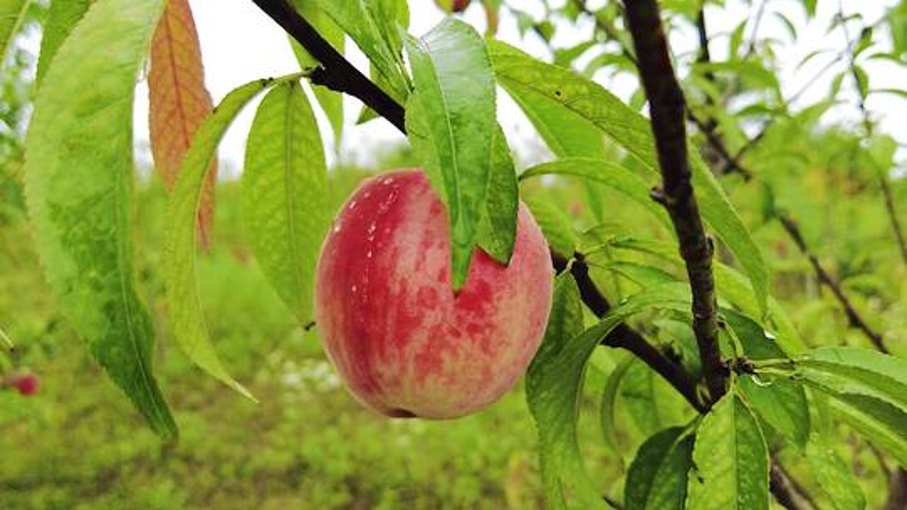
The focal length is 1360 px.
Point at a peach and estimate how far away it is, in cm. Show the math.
Position in the image: (422, 306)
Edge pixels: (335, 222), (514, 383)
Apparent size = sqrt((514 - 335)^2 + (383 - 222)^2) = 241 px
Physical size ≈ 7.2 cm
Depth = focal length * physical size / apparent size = 1360 * 7.2 / 241 = 40.6 cm
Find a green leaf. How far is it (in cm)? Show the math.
Position in the image: (187, 234)
Edge pixels: (187, 354), (230, 93)
Apparent size = sqrt((230 - 187)^2 + (354 - 93)^2) = 265 px
Physical size ≈ 7.6 cm
Depth = focal length * physical size / apparent size = 1360 * 7.6 / 265 = 39.0 cm
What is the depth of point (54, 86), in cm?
32.6
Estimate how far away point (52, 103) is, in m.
0.326
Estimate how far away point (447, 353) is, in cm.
40.2
